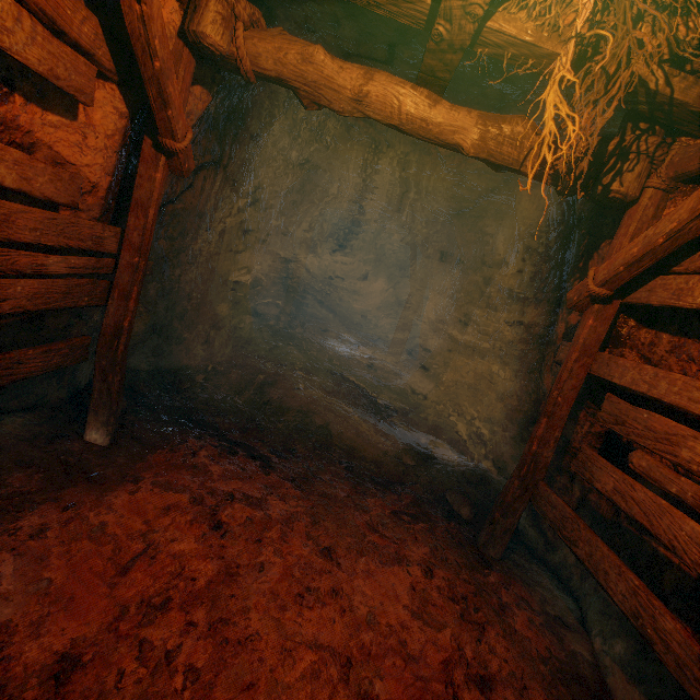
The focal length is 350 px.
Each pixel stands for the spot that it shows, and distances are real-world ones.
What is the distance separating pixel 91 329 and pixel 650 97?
5.63 metres

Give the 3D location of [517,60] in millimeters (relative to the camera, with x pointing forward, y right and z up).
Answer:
(2576, 1236, 2129)

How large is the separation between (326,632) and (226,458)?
1931 mm

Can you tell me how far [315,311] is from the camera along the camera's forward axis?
1734cm

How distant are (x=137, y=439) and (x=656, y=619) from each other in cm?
444

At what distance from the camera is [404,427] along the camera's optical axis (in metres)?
6.78

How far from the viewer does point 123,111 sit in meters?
2.81

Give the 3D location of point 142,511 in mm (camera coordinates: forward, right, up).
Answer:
(2723, -1612, -1255)

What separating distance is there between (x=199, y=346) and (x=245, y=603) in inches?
186

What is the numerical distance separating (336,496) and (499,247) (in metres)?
6.11

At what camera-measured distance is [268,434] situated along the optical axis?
484 centimetres

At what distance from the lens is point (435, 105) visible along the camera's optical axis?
9.69 ft

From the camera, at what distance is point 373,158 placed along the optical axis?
6.34 m

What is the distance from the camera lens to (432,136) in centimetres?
308

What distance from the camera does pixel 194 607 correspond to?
2.22 metres

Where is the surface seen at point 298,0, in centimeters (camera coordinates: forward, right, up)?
(325, -48, 324)

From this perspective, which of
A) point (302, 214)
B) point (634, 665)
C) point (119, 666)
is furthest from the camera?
point (302, 214)

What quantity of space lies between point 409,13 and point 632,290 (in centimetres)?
281

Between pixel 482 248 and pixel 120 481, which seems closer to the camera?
pixel 120 481

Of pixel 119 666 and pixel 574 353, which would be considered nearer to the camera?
pixel 119 666

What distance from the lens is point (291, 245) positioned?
11.5 meters

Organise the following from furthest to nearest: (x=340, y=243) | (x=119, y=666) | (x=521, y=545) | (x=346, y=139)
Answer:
(x=340, y=243) → (x=346, y=139) → (x=521, y=545) → (x=119, y=666)

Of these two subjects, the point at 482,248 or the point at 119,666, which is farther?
the point at 482,248
